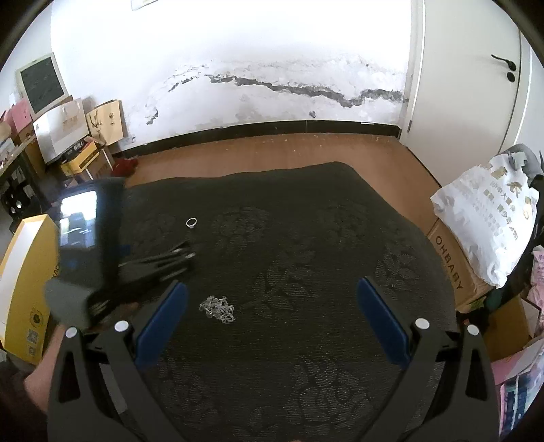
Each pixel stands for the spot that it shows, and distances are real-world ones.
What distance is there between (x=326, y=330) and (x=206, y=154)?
141.0cm

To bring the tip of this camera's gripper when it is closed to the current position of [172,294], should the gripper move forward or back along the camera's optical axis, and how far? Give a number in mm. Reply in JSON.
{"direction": "back", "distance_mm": 36}

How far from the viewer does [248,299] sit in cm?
24.5

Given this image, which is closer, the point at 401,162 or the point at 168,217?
the point at 168,217

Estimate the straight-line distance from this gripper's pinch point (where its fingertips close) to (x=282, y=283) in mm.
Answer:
135

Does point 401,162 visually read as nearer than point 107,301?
No

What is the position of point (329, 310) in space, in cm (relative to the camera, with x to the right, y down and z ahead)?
(6.8, 10.5, 22.8)

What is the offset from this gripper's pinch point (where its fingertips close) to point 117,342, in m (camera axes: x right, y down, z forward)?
(-0.058, 0.007, -0.079)

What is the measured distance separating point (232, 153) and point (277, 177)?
1060mm

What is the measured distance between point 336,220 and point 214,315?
0.226 m

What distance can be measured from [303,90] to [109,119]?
58.35 inches

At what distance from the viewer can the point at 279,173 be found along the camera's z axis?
413 millimetres

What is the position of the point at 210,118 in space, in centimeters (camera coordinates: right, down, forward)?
(-46.2, -77.2, 136.0)

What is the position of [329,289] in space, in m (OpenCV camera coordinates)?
(0.070, 0.084, 0.247)

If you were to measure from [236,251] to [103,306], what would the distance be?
200 mm

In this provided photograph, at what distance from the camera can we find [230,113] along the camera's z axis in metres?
1.348

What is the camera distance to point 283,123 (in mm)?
1420

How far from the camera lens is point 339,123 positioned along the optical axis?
141.1 cm

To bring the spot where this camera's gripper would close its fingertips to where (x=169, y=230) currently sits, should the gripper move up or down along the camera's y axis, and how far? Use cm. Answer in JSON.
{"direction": "up", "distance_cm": 2.5}

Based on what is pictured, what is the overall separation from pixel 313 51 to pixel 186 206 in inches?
53.35

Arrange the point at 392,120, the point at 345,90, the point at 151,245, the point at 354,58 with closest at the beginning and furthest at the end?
the point at 151,245
the point at 354,58
the point at 345,90
the point at 392,120

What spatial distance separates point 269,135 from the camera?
4.866 feet

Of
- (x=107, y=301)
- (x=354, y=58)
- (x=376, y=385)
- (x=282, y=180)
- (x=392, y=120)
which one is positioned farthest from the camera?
(x=392, y=120)

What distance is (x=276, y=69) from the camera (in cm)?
112.1

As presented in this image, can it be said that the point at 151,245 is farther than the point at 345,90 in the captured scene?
No

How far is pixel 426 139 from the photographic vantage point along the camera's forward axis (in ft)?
3.585

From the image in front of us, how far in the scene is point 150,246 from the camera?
0.306 metres
